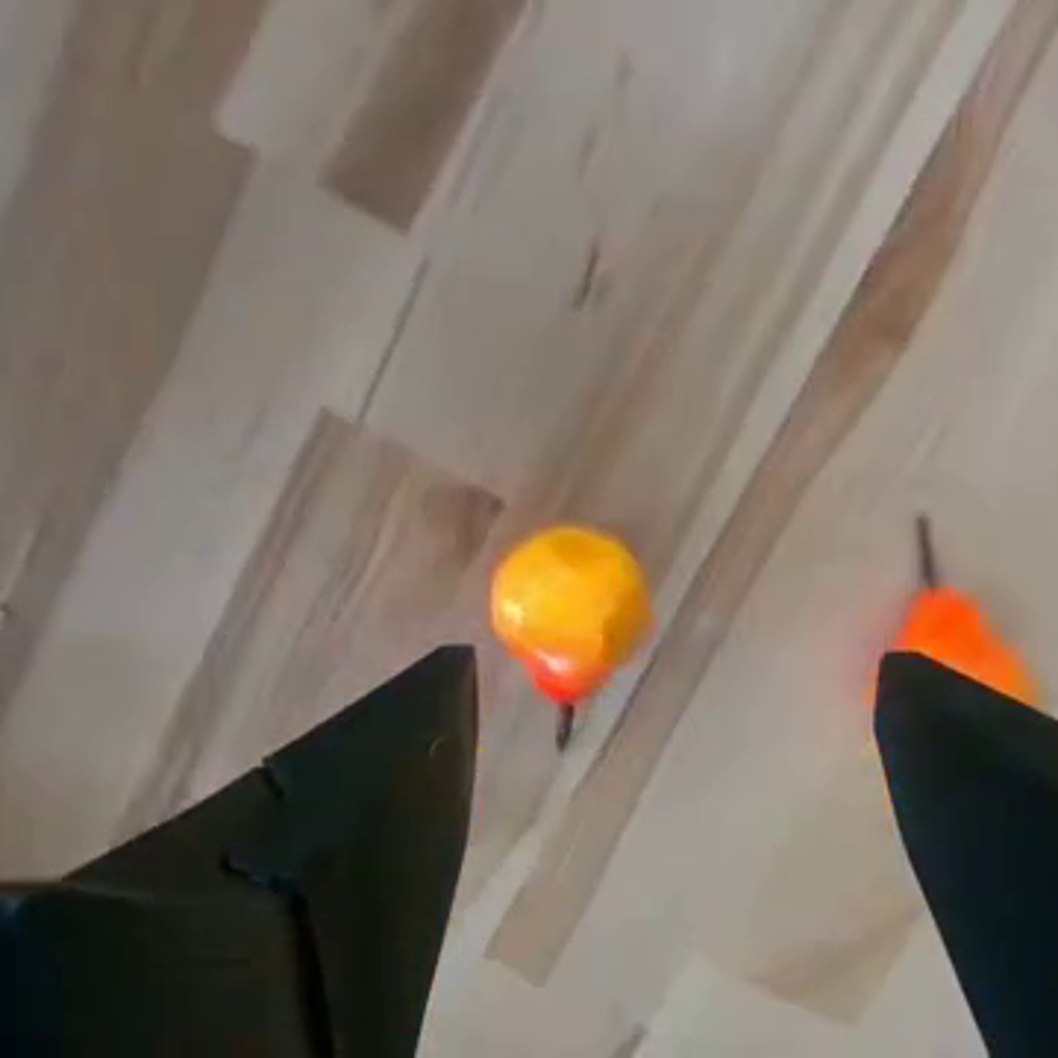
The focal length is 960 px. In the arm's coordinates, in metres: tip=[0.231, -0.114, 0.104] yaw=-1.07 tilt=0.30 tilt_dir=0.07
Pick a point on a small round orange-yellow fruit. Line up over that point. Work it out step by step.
Small round orange-yellow fruit: pixel (571, 601)
Going straight down, the gripper lands at: (592, 610)
Error right in the picture ≈ -0.004 m
Error up in the picture ≈ 0.002 m
Picture right, in the arm's axes = (cos(yaw), sin(yaw)) = (cos(-1.07), sin(-1.07)) = (0.480, -0.877)
Picture up, in the arm's axes = (-sin(yaw), cos(yaw)) = (0.877, 0.480)
Move = error right * picture right + error up * picture up = -0.004 * (0.480, -0.877) + 0.002 * (0.877, 0.480) = (0.000, 0.004) m
Target = tip + move = (0.231, -0.114) + (0.000, 0.004) = (0.231, -0.110) m
Length of the move = sqrt(0.000^2 + 0.004^2) = 0.004 m
Lined up already (within 0.02 m)? 0.004 < 0.02, so yes
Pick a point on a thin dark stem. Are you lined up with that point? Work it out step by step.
Thin dark stem: pixel (927, 551)
Going straight down, the gripper lands at: (592, 610)
Error right in the picture ≈ 0.075 m
Error up in the picture ≈ 0.008 m
Picture right, in the arm's axes = (cos(yaw), sin(yaw)) = (cos(-1.07), sin(-1.07)) = (0.480, -0.877)
Picture up, in the arm's axes = (-sin(yaw), cos(yaw)) = (0.877, 0.480)
Move = error right * picture right + error up * picture up = 0.075 * (0.480, -0.877) + 0.008 * (0.877, 0.480) = (0.043, -0.062) m
Target = tip + move = (0.231, -0.114) + (0.043, -0.062) = (0.274, -0.176) m
Length of the move = sqrt(0.043^2 + (-0.062)^2) = 0.075 m
Lined up (within 0.02 m)? 0.075 >= 0.02, so no
